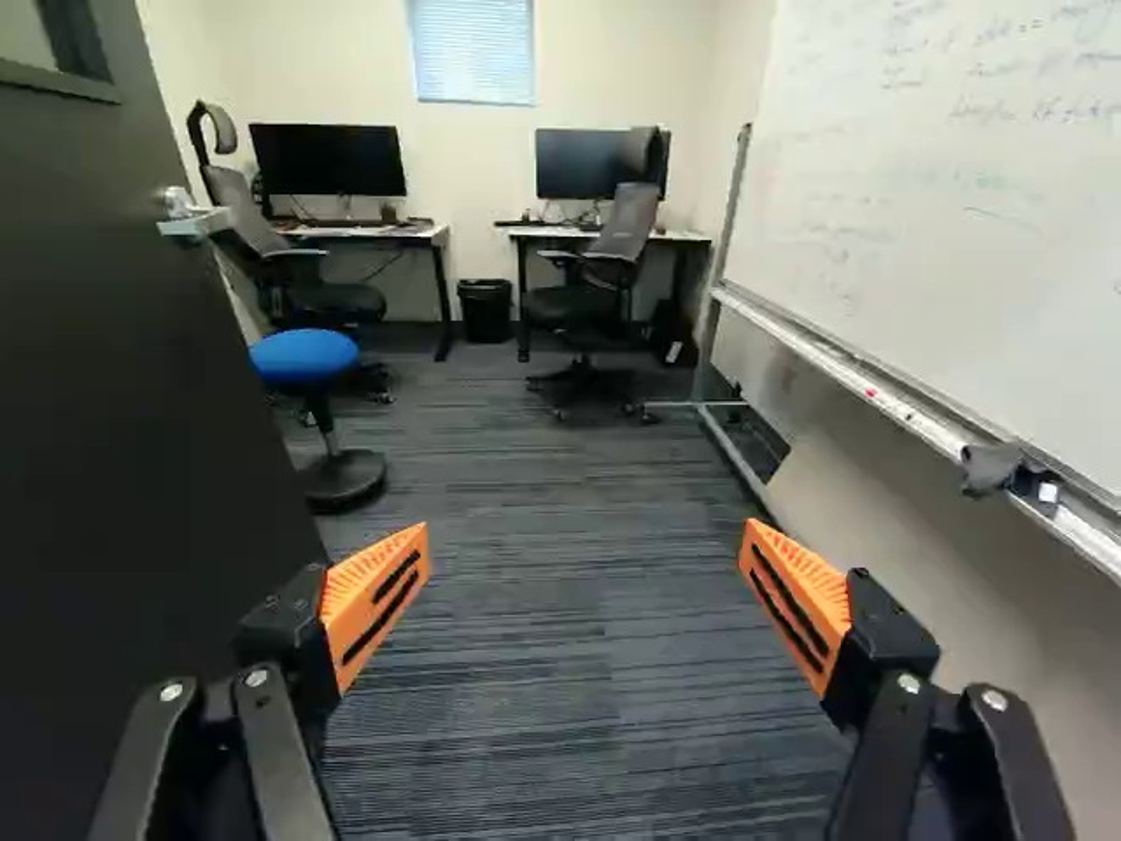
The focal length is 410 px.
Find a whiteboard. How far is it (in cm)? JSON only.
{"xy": [929, 214], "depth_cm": 81.0}
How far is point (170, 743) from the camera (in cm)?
8.8
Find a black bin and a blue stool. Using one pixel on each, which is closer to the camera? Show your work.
Black bin: pixel (484, 298), depth ≈ 288.7 cm
Blue stool: pixel (298, 363), depth ≈ 120.6 cm
Compare the depths: 120.6 < 288.7
Closer to the camera: blue stool
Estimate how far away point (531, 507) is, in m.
1.54
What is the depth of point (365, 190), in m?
2.50
